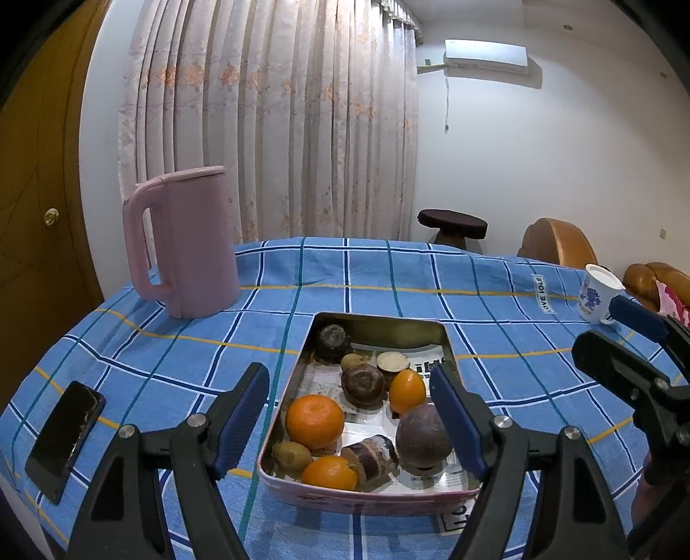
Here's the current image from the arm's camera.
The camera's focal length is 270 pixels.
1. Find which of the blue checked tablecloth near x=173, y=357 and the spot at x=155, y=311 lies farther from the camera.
The spot at x=155, y=311
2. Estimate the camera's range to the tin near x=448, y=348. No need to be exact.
10 inches
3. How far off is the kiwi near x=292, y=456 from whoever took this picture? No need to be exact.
6 inches
